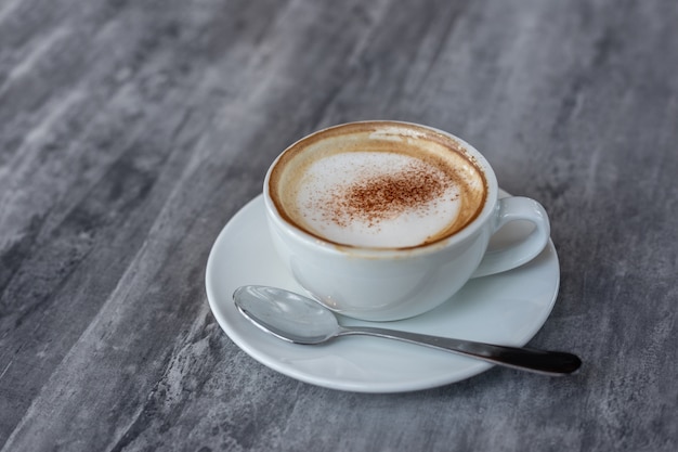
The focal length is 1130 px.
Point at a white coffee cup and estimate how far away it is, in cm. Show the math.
Location: (393, 260)
Opposite edges: (265, 206), (547, 234)
Size in pixels = sqrt((547 - 265)**2 + (234 - 206)**2) = 283 px
Real size ~ 11.6 cm
Distance from the camera = focal length * real size / size in pixels = 1130 * 11.6 / 283 = 46.3 cm
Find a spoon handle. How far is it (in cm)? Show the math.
Location: (482, 350)
Opposite edges: (341, 328), (579, 365)
Size in pixels = sqrt((579 - 341)**2 + (365 - 328)**2) = 241 px
Real size ~ 9.4 cm
Distance from the camera = focal length * real size / size in pixels = 1130 * 9.4 / 241 = 44.1 cm
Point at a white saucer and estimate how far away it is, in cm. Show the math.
Location: (372, 354)
Opposite edges: (209, 302), (540, 325)
Size in pixels = sqrt((540 - 209)**2 + (325 - 302)**2) = 332 px
Real size ~ 13.6 cm
Distance from the camera = focal length * real size / size in pixels = 1130 * 13.6 / 332 = 46.3 cm
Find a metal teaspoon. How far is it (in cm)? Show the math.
Location: (324, 328)
Opposite edges: (236, 306), (577, 367)
Size in pixels = sqrt((577 - 236)**2 + (367 - 306)**2) = 346 px
Real size ~ 14.2 cm
Distance from the camera = focal length * real size / size in pixels = 1130 * 14.2 / 346 = 46.4 cm
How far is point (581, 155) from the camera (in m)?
0.61
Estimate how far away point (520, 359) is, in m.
0.44
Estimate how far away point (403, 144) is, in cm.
51.9
